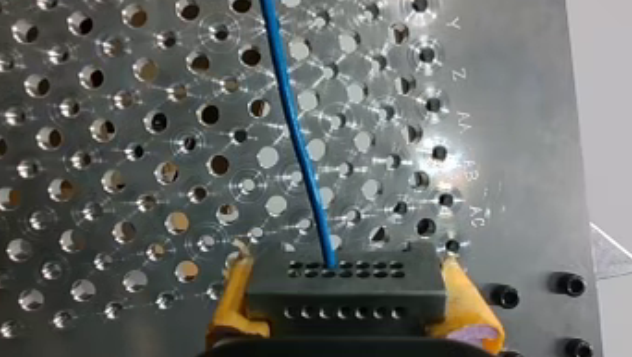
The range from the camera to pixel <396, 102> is 23 cm.
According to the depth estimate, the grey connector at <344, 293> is 11 cm from the camera.
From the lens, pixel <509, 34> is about 23 cm away.
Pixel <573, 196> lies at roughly 24 cm from the camera.
